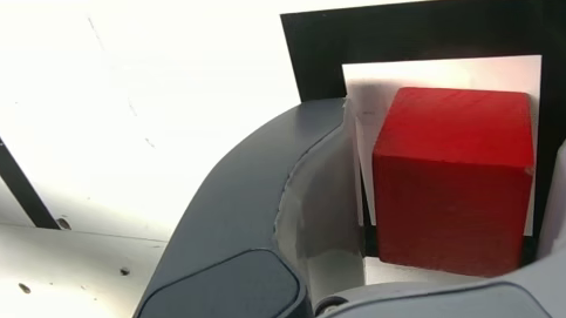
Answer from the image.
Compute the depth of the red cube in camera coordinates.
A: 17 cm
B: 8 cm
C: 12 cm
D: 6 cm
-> C: 12 cm
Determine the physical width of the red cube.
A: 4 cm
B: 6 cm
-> A: 4 cm
